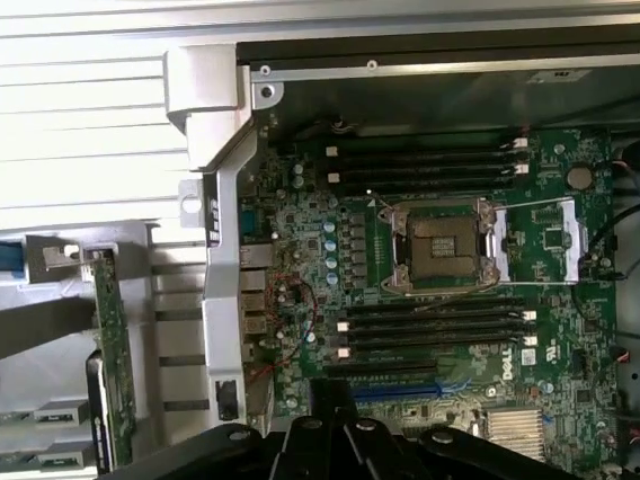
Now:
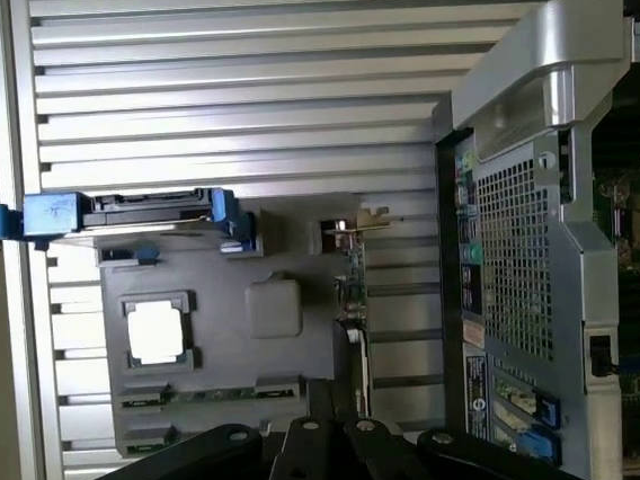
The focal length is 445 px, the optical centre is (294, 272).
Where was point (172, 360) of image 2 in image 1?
out of view
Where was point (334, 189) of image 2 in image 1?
[124, 216]
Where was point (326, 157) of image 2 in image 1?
[117, 183]
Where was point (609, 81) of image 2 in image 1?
[230, 129]
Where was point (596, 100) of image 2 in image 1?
[217, 148]
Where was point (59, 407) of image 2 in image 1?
out of view
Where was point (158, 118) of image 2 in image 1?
out of view
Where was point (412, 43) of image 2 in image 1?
hidden
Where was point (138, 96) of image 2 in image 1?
out of view
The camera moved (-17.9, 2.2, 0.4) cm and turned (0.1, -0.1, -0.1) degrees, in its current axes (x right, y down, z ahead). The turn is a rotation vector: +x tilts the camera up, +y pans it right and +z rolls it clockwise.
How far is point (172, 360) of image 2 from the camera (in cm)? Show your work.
In image 1: out of view, so can't triangulate
Depth by eye ≈ 35.9 cm
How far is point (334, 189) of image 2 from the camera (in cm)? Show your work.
In image 1: (124, 216)
Lens distortion: small
With the camera's turn undone = (124, 216) rotated by (-0.1, 0.1, 0.1) degrees = (125, 217)
Parallax in x = 125 - 334 = -209 px
Pixels from centre = 125 - 294 = -169 px
Depth = (focal length * move right - pixels from centre * move ahead) / parallax = (445 * (-17.9) - (-169) * 0.4) / (-209) = (-7965.5 - (-67.6)) / (-209) = -7897.9 / (-209) = 37.8 cm
